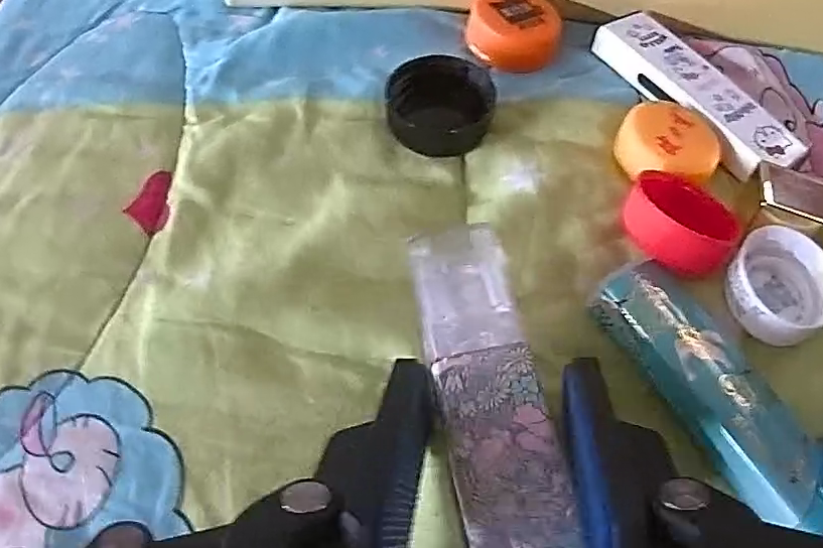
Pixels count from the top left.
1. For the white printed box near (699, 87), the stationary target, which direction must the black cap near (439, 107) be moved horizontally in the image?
Right
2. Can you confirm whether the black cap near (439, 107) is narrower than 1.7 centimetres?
Nope
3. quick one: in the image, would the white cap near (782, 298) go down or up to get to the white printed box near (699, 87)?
Up
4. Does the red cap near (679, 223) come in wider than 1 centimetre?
Yep
